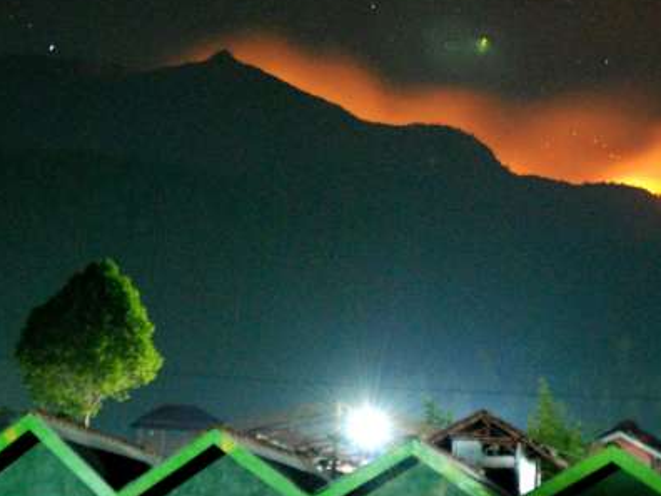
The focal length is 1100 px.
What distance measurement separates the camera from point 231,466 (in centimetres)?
1715

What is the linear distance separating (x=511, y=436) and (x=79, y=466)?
2604 cm

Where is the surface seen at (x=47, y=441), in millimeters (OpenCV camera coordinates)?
(-4342, 2971, 16989)

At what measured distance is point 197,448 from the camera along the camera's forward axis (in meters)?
16.5

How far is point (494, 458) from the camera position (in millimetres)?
40403

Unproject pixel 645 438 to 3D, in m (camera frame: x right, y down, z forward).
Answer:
(18.11, 10.95, 63.91)

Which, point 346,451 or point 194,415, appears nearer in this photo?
point 346,451

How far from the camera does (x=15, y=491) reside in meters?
17.4

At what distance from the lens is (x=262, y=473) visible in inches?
639

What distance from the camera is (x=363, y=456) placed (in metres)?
43.6

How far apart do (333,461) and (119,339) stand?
19.1 metres

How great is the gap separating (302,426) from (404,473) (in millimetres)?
33883

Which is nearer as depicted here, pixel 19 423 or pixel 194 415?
pixel 19 423

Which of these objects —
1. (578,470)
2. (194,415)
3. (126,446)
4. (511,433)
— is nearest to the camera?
(578,470)

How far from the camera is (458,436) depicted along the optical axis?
135 ft

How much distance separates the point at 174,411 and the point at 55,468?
58541mm

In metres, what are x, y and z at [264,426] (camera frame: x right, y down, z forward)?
(-2.97, 8.05, 49.96)

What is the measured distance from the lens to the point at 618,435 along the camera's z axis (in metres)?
62.6

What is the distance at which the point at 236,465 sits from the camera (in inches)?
675

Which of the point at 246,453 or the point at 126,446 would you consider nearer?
the point at 246,453

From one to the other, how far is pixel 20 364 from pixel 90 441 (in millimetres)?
36439

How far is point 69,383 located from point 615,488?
4027cm

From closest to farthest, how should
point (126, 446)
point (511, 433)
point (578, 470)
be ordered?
1. point (578, 470)
2. point (126, 446)
3. point (511, 433)
